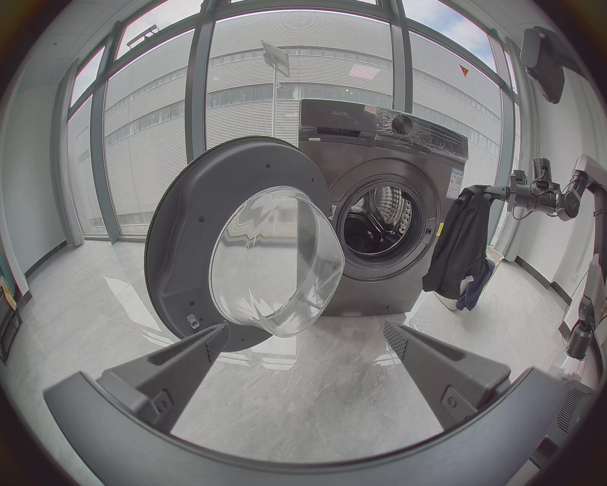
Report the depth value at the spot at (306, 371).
50.8 cm.
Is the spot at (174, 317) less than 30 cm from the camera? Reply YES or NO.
YES.
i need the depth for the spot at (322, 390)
44.2 cm.
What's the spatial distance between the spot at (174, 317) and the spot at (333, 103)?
57.6 cm.
